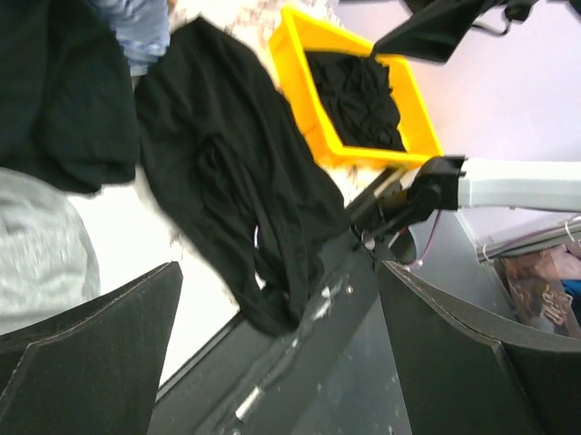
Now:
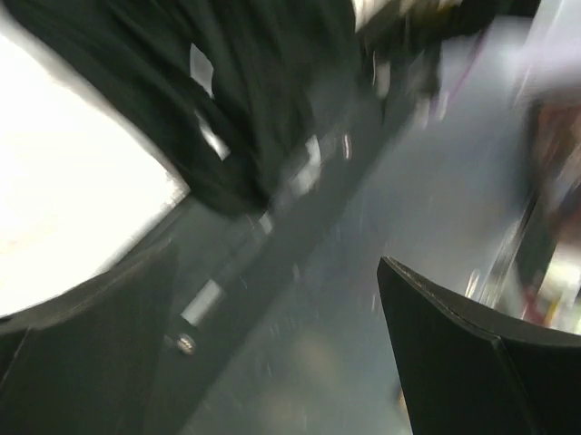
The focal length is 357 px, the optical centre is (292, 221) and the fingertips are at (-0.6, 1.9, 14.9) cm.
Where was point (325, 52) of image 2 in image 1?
[328, 228]
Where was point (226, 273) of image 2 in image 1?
[266, 380]
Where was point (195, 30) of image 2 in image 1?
[253, 215]
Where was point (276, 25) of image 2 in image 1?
[296, 209]
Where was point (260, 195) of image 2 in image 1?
[290, 319]
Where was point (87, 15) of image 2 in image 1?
[194, 206]
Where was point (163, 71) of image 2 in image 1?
[232, 235]
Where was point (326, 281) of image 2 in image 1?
[343, 399]
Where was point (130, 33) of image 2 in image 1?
[215, 216]
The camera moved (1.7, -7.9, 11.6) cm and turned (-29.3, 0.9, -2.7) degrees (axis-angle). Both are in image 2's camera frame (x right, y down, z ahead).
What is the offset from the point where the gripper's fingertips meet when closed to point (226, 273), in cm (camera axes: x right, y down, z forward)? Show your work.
In image 1: (266, 380)
Lens distortion: small
Corrected for the turn = (266, 380) rotated by (29.3, -0.9, 2.7) degrees = (260, 187)
Shift in y = 187 - 273 = -86 px
Pixels from centre = 187 - 221 = -34 px
Depth = (focal length * move down - pixels from centre * move ahead) / shift = (357 * (-7.9) - (-34) * 11.6) / (-86) = (-2820.3 - (-394.4)) / (-86) = -2425.9 / (-86) = 28.2 cm
Right of the camera = (x - centre x) * depth / focal length = (226 - 292) * 28.2 / 357 = -5.2 cm
Down from the camera = (y - centre y) * depth / focal length = (273 - 221) * 28.2 / 357 = 4.1 cm
Offset = (right, down, depth) - fingertips = (-5.2, 4.1, 28.2) - (-0.6, 1.9, 14.9) = (-4.6, 2.2, 13.3) cm
Between the fingers? no
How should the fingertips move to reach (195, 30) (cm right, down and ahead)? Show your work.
In image 1: (253, 215)
Lens distortion: small
Corrected for the turn = (253, 215) rotated by (29.3, -0.9, 2.7) degrees = (246, 10)
Shift in x = 246 - 195 = 51 px
Pixels from centre = 246 - 292 = -46 px
Depth = (focal length * move right - pixels from centre * move ahead) / shift = (357 * 1.7 - (-46) * 11.6) / 51 = (606.9 - (-533.6)) / 51 = 1140.5 / 51 = 22.4 cm
Right of the camera ≈ -6.2 cm
Down from the camera ≈ -12.2 cm
Offset = (right, down, depth) - fingertips = (-6.2, -12.2, 22.4) - (-0.6, 1.9, 14.9) = (-5.6, -14.1, 7.5) cm
Between the fingers? no
